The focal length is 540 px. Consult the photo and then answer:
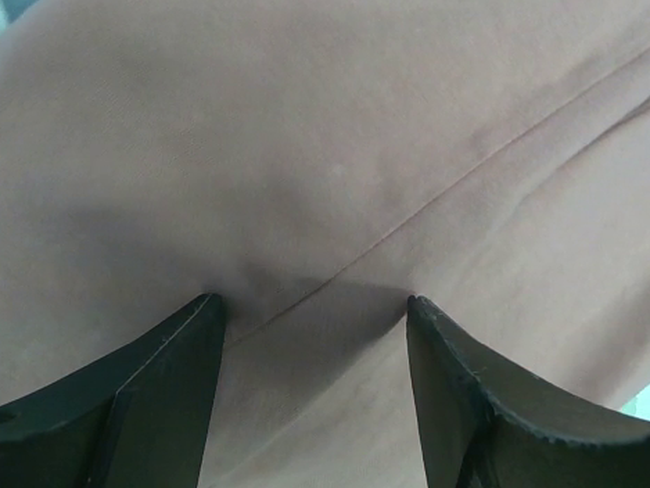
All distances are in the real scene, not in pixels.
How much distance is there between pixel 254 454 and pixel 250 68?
0.113m

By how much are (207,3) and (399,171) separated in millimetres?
66

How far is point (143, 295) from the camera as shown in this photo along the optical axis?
140 millimetres

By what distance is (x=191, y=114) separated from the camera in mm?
129

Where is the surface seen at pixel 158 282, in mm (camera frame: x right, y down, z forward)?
(-42, 10, 140)

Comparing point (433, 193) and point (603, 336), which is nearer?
point (433, 193)

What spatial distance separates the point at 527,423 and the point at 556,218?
12.6 centimetres

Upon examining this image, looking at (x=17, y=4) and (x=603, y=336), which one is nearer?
(x=17, y=4)

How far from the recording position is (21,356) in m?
0.136

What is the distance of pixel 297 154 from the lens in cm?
14.0

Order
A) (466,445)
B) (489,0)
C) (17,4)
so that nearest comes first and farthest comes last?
(466,445)
(17,4)
(489,0)

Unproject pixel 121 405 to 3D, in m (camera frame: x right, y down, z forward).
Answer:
(-0.030, 0.023, 0.081)

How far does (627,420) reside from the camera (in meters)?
0.068

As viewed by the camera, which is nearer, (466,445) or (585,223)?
(466,445)

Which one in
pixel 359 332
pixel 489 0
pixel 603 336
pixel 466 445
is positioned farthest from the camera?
pixel 603 336

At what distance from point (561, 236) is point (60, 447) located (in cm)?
16.1

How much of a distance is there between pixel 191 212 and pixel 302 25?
0.178 ft

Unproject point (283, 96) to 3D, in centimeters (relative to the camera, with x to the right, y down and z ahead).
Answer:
(-1.0, -3.7, 13.5)

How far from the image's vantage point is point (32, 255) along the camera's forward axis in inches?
5.09

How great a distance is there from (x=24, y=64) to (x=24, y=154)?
0.064 feet

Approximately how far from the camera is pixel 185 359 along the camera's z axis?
0.111 m

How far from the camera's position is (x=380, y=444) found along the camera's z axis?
0.611 feet

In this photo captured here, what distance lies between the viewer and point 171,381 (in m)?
0.103
